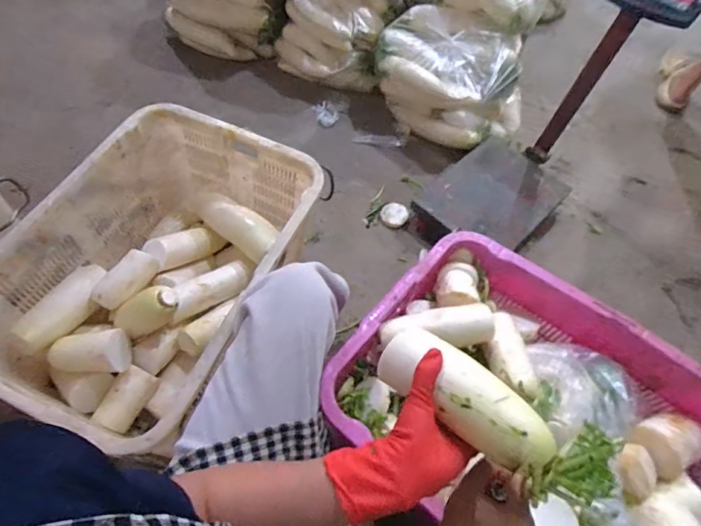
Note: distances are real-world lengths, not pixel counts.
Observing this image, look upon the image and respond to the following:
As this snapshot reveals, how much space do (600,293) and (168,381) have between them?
108.2 centimetres

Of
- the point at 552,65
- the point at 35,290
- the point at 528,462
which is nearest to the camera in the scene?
the point at 528,462

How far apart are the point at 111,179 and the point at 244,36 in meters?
0.817

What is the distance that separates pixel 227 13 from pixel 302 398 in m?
1.351

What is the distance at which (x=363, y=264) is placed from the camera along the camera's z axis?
1.223 metres

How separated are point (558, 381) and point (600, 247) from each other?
0.688m

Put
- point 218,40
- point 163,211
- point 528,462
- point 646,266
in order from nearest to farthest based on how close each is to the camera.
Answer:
point 528,462 < point 163,211 < point 646,266 < point 218,40

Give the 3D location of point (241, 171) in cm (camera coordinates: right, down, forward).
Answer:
(-26.6, -22.1, 104.5)

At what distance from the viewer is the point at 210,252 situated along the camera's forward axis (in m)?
1.074

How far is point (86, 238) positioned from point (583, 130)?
1.662 meters

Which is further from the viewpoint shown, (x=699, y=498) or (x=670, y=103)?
(x=670, y=103)

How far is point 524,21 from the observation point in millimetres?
1269

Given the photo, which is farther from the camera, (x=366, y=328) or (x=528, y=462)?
(x=366, y=328)

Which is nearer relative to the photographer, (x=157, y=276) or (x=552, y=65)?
(x=157, y=276)

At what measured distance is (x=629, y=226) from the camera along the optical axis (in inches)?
51.85

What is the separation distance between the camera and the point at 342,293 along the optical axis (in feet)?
2.846

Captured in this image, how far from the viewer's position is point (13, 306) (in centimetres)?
83.4

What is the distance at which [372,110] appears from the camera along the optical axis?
1471 mm

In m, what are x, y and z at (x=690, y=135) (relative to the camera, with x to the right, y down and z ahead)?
(1.126, -0.425, 1.556)

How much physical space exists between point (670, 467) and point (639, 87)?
139.5 cm

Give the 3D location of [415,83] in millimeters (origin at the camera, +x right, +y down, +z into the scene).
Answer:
(187, -528, 1312)

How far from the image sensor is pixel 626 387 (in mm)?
772

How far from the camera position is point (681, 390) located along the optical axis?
2.760 feet
